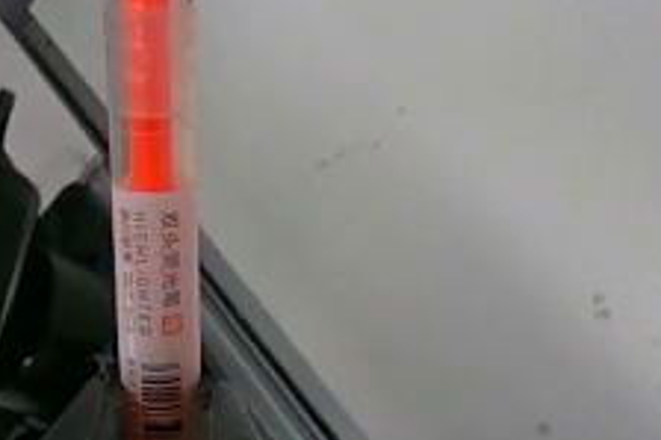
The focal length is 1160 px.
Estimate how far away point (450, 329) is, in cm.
38.2
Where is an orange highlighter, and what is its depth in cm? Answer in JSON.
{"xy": [151, 7], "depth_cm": 12.8}
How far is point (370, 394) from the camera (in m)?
0.394
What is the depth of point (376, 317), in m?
0.405
